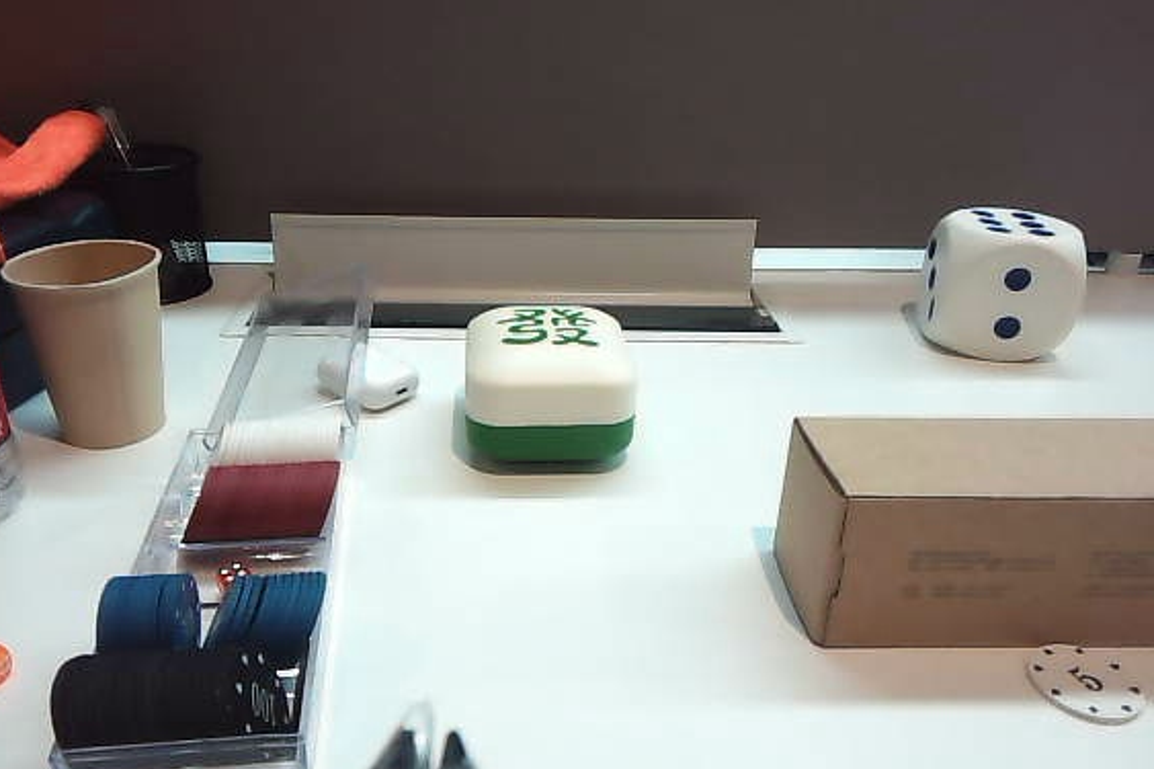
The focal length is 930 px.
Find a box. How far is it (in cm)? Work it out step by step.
Location: (968, 528)
Edges: (963, 419), (963, 646)
Apparent size = 646 - 419 = 227 px
Real size ≈ 9.0 cm
Depth = focal length × real size / apparent size = 930 × 9.0 / 227 = 36.9 cm
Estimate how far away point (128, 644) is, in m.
0.308
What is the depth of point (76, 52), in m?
0.678
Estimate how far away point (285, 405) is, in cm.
53.3
